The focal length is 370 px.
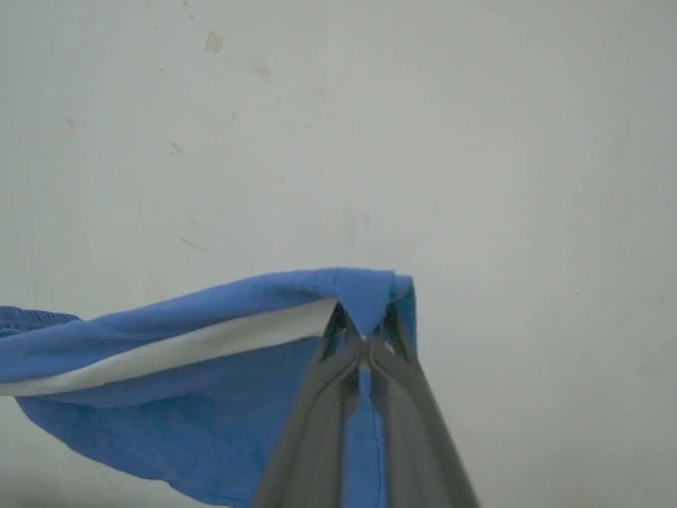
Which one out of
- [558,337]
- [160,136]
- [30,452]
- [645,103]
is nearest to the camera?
[645,103]

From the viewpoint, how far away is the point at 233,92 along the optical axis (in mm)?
340

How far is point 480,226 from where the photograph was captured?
0.31 m

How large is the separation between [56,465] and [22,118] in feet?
1.56

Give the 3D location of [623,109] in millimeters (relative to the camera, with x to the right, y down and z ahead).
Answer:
(217, -110, 263)

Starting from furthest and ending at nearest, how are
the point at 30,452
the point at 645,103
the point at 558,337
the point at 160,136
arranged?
the point at 30,452, the point at 160,136, the point at 558,337, the point at 645,103

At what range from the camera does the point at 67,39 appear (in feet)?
1.29

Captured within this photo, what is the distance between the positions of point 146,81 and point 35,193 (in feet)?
0.59

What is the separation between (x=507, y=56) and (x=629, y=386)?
1.026 ft

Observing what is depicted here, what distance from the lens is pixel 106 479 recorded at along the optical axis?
53.2cm

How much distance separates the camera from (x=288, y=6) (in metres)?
0.33

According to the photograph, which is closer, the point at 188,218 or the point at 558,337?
the point at 558,337

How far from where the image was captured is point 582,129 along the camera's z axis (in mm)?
273

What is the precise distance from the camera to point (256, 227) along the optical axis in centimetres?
36.2

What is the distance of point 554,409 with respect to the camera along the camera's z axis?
1.124 ft

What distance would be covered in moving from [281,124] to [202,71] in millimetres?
95

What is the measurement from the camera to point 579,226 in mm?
292

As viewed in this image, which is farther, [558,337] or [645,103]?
[558,337]

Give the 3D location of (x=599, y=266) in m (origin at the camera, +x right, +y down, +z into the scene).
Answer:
(0.221, 0.011, 0.297)

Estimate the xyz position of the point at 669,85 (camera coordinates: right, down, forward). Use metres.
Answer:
(0.245, -0.126, 0.251)

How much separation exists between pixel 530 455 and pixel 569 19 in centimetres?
39.7

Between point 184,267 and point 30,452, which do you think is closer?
point 184,267

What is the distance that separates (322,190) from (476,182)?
133 millimetres
